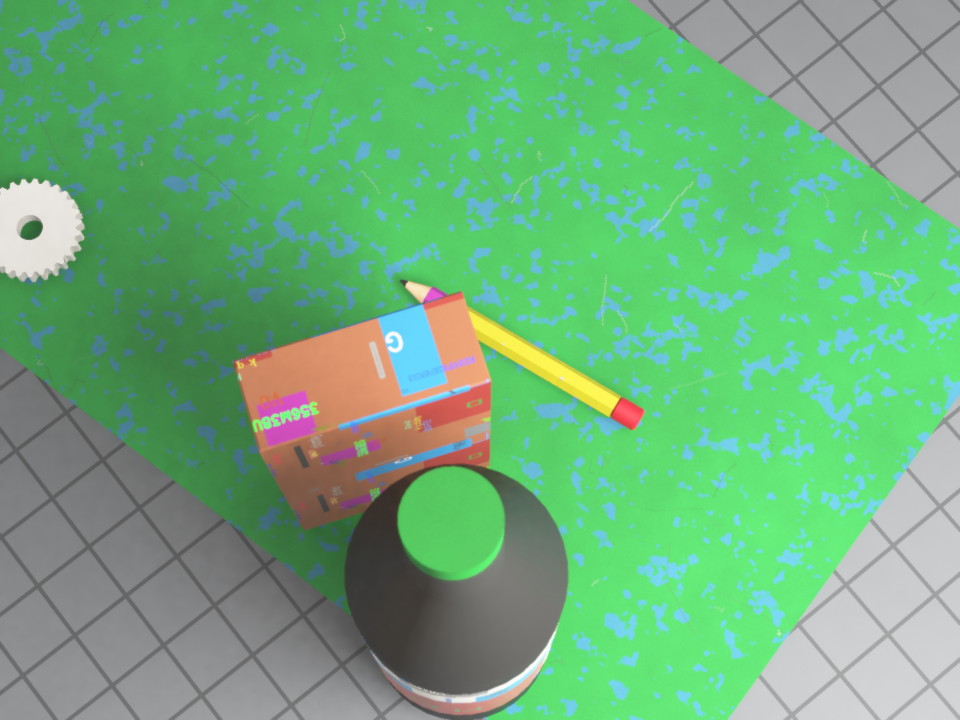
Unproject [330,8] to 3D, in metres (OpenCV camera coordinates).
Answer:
(-0.070, -0.164, 0.906)

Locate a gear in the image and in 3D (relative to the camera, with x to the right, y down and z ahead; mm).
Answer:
[52,236], at (-192, -55, 871)

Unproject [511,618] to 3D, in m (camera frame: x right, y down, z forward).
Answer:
(0.010, 0.083, 0.624)

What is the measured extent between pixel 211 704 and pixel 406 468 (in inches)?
5.57

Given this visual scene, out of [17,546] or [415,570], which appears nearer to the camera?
[415,570]

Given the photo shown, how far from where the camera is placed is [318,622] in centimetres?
83.8

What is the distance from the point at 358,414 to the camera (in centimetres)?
67.8

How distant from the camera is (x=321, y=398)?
0.679 meters

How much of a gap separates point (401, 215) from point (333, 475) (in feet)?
0.561

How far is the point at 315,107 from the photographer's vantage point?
894mm

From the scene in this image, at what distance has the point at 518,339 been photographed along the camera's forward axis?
0.858 m

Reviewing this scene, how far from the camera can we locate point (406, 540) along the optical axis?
1.780 feet

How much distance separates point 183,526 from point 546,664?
16.9 centimetres

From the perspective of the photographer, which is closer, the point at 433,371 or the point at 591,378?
the point at 433,371

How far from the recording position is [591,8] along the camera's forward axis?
90.6 centimetres

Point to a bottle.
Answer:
[457,588]

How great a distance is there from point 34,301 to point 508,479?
1.004 feet

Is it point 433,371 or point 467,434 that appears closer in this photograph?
point 433,371

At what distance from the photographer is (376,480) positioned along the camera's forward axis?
78.9 cm
